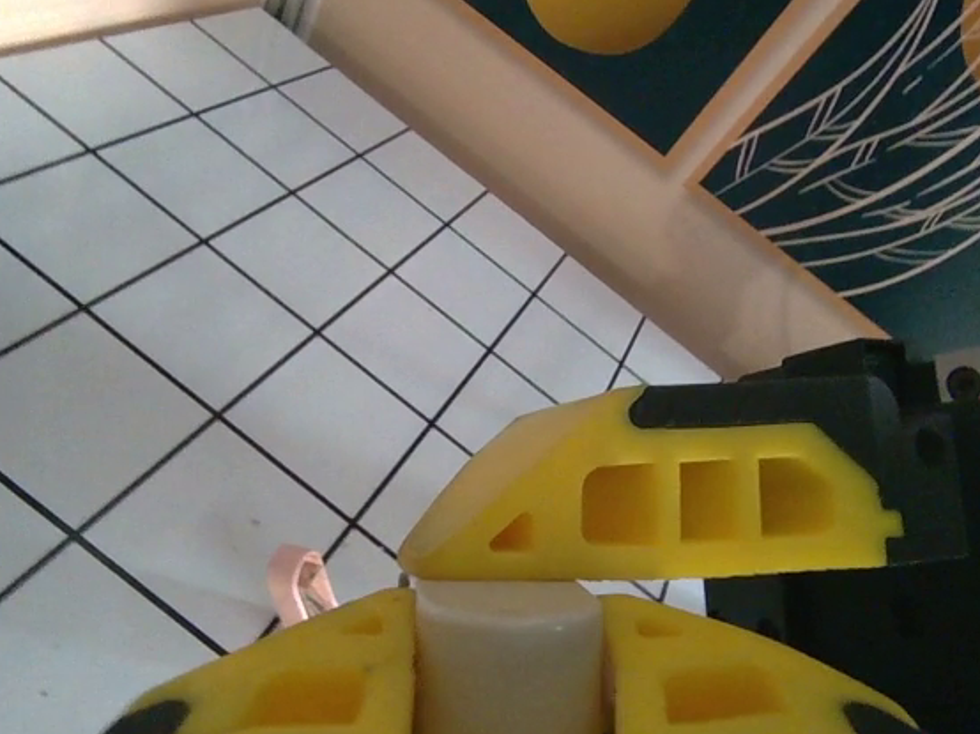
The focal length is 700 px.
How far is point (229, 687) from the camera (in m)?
0.066
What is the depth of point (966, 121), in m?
0.570
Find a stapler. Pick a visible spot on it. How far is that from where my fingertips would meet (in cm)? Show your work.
Where the fingertips would meet: pixel (490, 626), depth ≈ 9.4 cm
Stapler: pixel (294, 582), depth ≈ 30.1 cm
Forward = object depth - fingertip depth = 30.1 - 9.4 = 20.7 cm
Right of the fingertips ≈ -8.1 cm
Down from the fingertips ≈ 5.7 cm
Total distance = √(forward² + right² + down²) = √(20.7² + (-8.1)² + 5.7²) = 22.9 cm
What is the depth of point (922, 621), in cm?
10.8
